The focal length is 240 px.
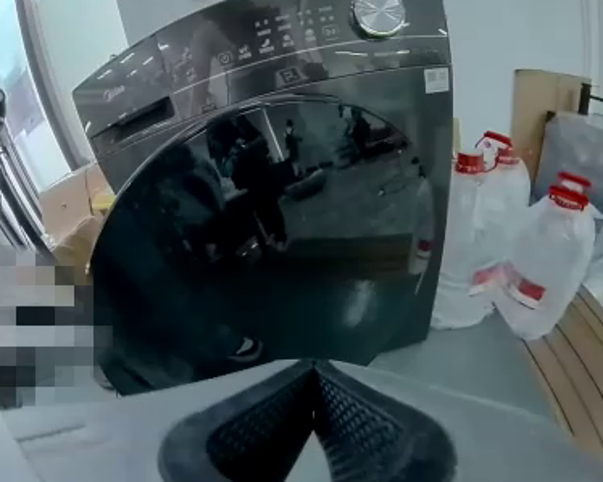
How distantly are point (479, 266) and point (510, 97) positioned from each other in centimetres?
100.8

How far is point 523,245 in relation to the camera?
1.783 feet

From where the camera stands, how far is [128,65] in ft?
0.869

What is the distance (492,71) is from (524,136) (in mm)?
395

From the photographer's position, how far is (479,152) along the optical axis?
18.31 inches

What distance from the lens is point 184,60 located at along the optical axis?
264 millimetres

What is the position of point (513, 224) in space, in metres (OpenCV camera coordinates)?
(0.524, -0.042, 0.481)

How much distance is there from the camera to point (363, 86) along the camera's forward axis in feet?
0.916

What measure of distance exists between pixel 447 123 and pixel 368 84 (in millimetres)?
135

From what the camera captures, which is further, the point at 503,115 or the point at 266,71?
the point at 503,115

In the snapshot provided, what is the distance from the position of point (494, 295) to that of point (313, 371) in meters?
0.794

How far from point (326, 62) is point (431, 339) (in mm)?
742

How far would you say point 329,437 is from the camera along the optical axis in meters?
0.089

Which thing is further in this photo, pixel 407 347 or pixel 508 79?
pixel 508 79

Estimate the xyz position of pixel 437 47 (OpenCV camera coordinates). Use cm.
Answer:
(17.8, -26.1, 24.7)

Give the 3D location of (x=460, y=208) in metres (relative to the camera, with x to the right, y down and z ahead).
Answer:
(0.348, -0.072, 0.472)

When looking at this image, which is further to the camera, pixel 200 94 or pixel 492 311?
pixel 492 311

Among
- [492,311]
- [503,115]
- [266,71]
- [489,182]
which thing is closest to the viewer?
[266,71]

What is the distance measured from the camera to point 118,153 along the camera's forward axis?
0.344 meters

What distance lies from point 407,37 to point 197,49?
0.269 meters

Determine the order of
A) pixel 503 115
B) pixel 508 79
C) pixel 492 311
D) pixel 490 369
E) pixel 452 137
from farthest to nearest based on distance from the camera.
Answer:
pixel 503 115, pixel 508 79, pixel 492 311, pixel 490 369, pixel 452 137

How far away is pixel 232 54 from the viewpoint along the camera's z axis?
260mm

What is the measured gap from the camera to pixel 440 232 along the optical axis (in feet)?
1.383
